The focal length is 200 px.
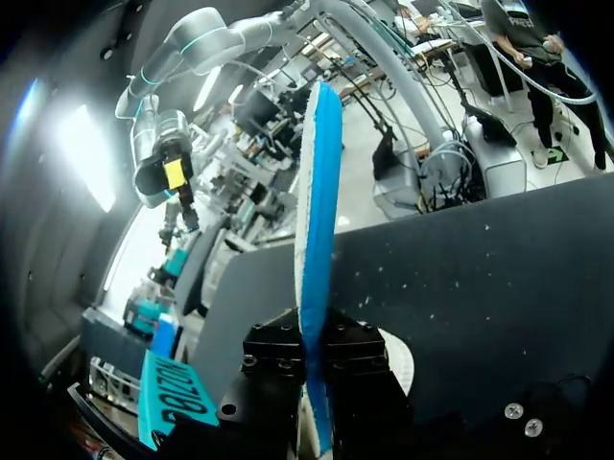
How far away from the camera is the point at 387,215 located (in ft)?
3.39

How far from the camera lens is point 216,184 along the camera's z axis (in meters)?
3.57

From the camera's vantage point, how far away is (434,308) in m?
0.15

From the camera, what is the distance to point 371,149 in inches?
71.95

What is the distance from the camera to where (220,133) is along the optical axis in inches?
60.58

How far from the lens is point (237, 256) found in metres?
0.61

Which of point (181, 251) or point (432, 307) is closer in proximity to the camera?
point (432, 307)

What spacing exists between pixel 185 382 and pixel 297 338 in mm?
488

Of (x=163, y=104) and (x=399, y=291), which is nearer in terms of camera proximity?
(x=399, y=291)

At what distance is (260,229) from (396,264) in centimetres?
249.2

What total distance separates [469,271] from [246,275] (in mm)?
457

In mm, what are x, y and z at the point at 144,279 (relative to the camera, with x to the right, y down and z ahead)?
(-4163, 1067, 3622)

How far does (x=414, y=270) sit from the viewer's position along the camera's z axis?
0.18 metres

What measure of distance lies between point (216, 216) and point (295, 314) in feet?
14.63

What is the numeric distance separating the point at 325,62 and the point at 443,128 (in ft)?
11.65

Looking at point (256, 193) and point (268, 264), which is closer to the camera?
point (268, 264)

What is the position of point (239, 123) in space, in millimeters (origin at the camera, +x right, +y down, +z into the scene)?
(-816, -1246, 1881)

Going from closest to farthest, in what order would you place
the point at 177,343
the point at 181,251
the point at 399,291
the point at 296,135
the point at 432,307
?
the point at 432,307
the point at 399,291
the point at 177,343
the point at 296,135
the point at 181,251

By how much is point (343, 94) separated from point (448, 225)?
110.1cm

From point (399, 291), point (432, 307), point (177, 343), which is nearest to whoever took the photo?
point (432, 307)

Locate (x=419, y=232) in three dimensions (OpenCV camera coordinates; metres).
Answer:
(0.118, -0.004, 0.203)

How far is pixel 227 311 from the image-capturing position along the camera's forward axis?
0.45m

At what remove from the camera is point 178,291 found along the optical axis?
1.40 m
